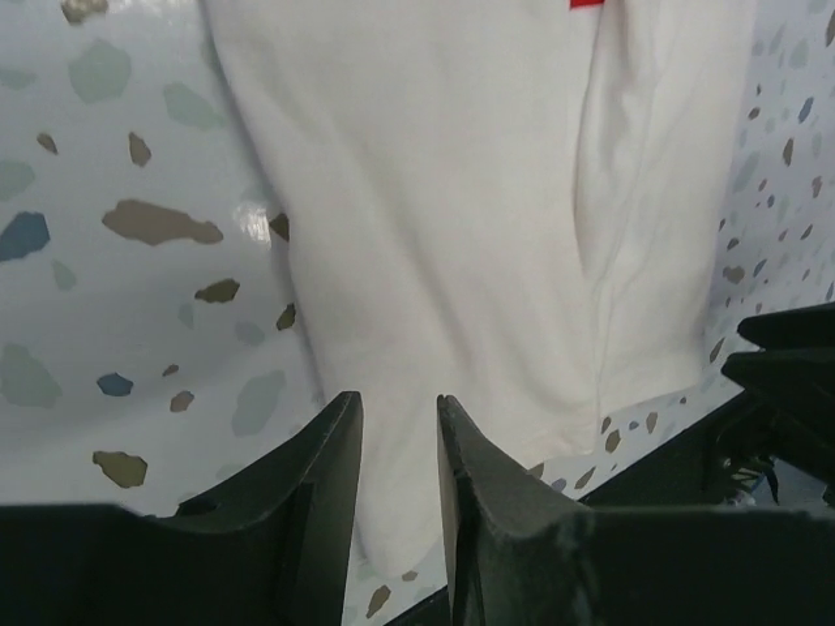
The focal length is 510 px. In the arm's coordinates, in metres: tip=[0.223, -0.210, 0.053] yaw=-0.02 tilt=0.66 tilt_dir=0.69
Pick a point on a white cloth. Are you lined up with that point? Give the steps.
White cloth: at (412, 127)
Spot straight below the gripper: (330, 332)
Offset right in the image ≈ 0.036 m
Offset up in the image ≈ 0.070 m
Image right, in the arm's axes = (cos(yaw), sin(yaw)) = (cos(-0.02), sin(-0.02)) = (1.000, -0.020)
Image up, in the arm's axes = (-sin(yaw), cos(yaw)) = (0.020, 1.000)
Move = offset right × image right + offset up × image up = 0.036 × (1.000, -0.020) + 0.070 × (0.020, 1.000) = (0.037, 0.069) m
Goal = tip + move = (0.223, -0.210) + (0.037, 0.069) = (0.260, -0.141) m
Length of the move = √(0.037² + 0.069²) = 0.078 m
Lined up (within 0.02 m)? 0.078 ≥ 0.02, so no
